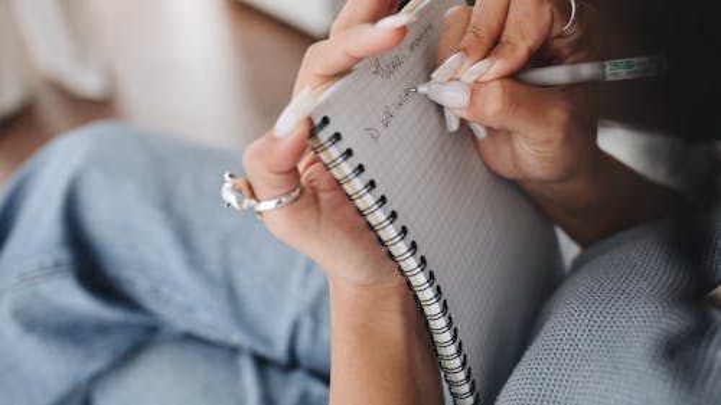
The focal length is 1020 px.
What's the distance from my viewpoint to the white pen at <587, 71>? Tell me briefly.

Maybe 46 centimetres.

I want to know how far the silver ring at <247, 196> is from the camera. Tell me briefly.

Roughly 46 centimetres from the viewpoint.

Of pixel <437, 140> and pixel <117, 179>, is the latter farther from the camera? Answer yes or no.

yes

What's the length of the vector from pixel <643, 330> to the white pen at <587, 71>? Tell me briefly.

Approximately 12 centimetres.

